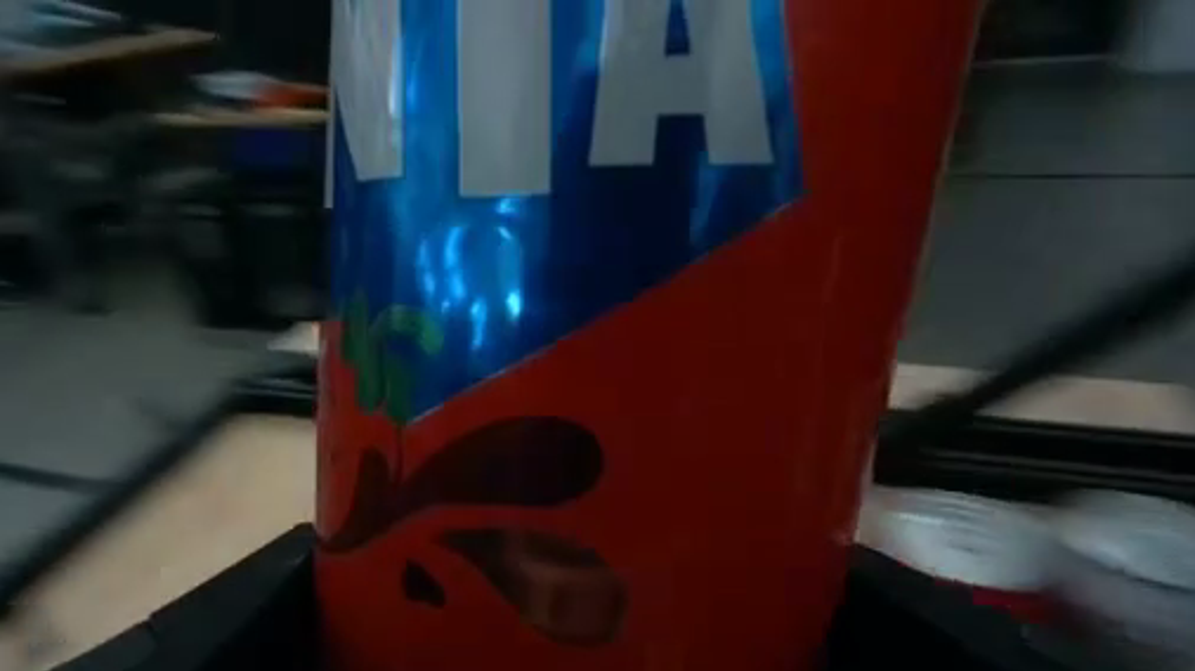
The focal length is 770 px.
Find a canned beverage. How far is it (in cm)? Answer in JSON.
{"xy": [636, 168], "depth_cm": 6.1}
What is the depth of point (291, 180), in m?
2.88
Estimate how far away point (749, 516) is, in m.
0.07
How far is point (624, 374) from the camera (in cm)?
6.5
